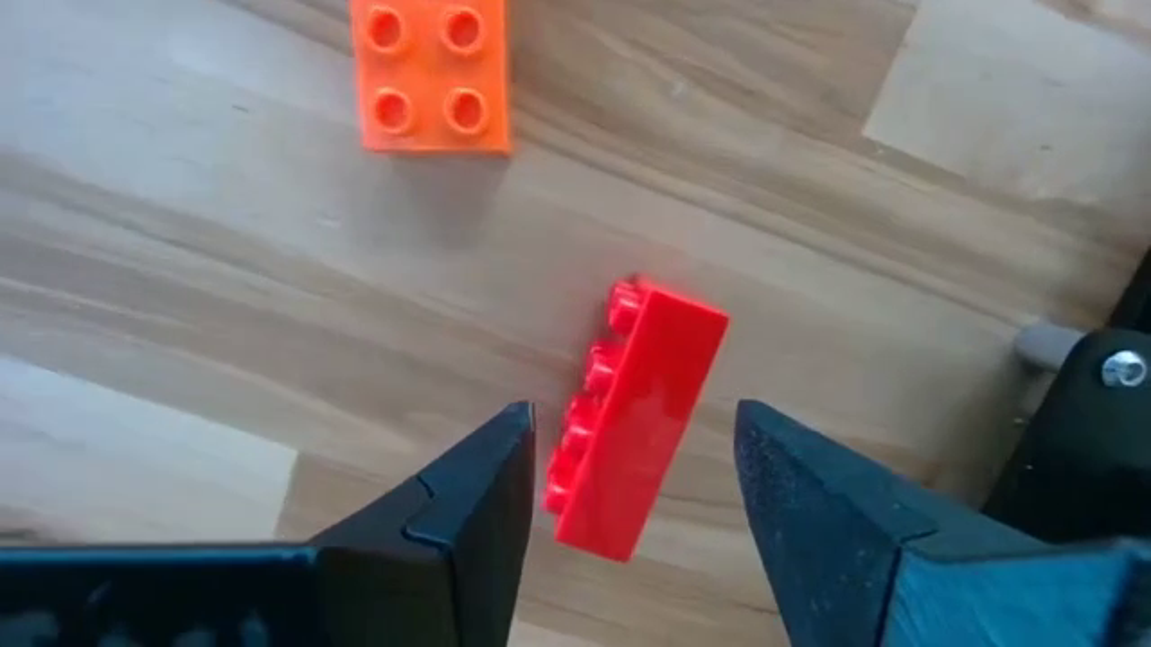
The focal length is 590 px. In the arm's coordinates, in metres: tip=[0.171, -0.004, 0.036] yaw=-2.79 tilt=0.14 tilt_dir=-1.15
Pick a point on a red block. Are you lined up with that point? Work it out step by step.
Red block: at (637, 423)
Spot straight below the gripper: (634, 386)
Error right in the picture ≈ 0.001 m
Error up in the picture ≈ -0.009 m
Picture right, in the arm's axes = (cos(yaw), sin(yaw)) = (cos(-2.79), sin(-2.79)) = (-0.939, -0.344)
Picture up, in the arm's axes = (-sin(yaw), cos(yaw)) = (0.344, -0.939)
Move = error right · picture right + error up · picture up = 0.001 · (-0.939, -0.344) + (-0.009) · (0.344, -0.939) = (-0.004, 0.008) m
Target = tip + move = (0.171, -0.004) + (-0.004, 0.008) = (0.167, 0.004) m
Length of the move = √((-0.004)² + 0.008²) = 0.009 m
Lined up (within 0.02 m)? 0.009 < 0.02, so yes
